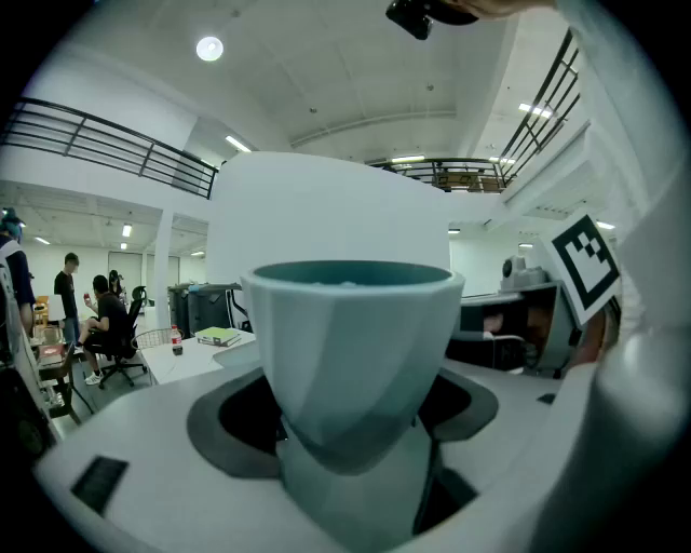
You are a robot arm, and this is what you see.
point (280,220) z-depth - 79 inches
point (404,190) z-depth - 60 inches
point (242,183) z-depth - 92 inches
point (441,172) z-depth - 116 inches
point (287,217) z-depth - 78 inches
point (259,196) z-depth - 85 inches
